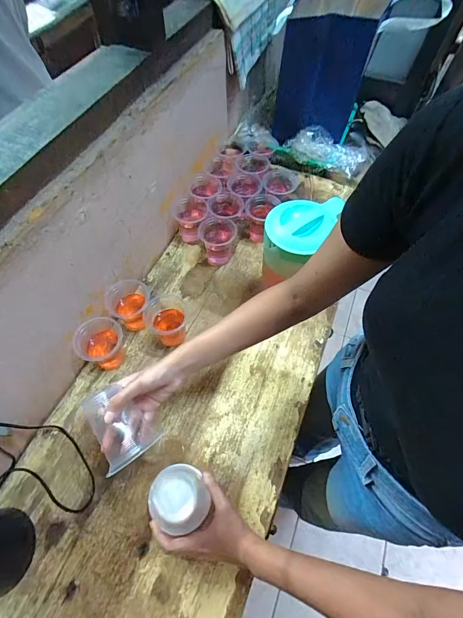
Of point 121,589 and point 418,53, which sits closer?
point 121,589

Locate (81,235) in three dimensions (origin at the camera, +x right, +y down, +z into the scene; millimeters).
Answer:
(-249, -121, 517)

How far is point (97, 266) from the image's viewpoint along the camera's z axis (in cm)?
58.5

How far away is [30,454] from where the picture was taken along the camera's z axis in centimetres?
56.2

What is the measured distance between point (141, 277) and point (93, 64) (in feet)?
1.33

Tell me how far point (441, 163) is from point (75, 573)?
0.69 metres

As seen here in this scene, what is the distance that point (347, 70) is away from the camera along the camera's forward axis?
82.9cm

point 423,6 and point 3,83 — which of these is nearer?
point 423,6

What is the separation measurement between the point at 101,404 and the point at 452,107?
0.48 m

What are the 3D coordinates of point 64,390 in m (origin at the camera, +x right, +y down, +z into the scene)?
(-0.333, 0.161, 0.620)

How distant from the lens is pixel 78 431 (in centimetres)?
58.9

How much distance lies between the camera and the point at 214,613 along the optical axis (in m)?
0.47

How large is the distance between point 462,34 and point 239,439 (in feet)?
4.42

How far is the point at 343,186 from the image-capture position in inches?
36.76

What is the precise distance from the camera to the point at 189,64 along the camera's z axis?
62.1 cm

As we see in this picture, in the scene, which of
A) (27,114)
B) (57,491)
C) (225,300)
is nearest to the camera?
(27,114)

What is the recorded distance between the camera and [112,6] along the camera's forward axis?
47.6 cm

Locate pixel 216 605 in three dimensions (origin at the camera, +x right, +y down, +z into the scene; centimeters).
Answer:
(-2.4, 43.6, 47.0)

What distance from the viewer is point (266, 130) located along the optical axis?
93.9 cm

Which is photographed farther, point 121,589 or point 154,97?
point 154,97

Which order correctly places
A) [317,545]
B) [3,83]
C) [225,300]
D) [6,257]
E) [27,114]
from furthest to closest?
1. [317,545]
2. [3,83]
3. [225,300]
4. [27,114]
5. [6,257]

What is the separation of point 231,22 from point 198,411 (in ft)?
2.81

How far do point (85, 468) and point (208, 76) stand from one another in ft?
2.66
